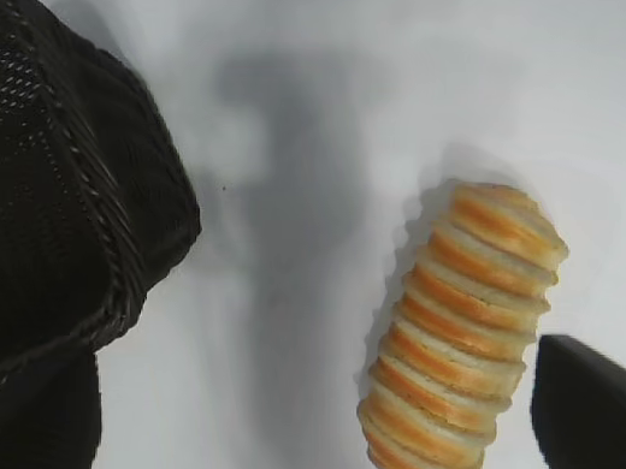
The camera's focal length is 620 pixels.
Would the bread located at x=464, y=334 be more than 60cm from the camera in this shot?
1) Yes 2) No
2) No
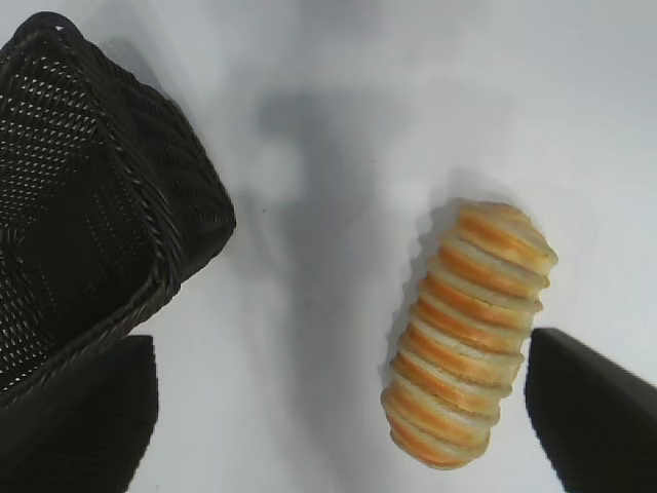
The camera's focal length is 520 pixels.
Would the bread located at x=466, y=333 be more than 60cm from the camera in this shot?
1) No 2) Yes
1) No
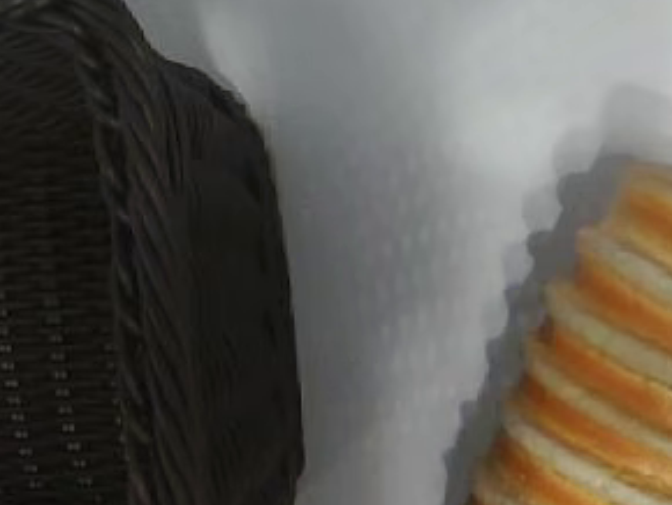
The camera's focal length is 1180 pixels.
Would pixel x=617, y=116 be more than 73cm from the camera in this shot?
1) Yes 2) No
2) No
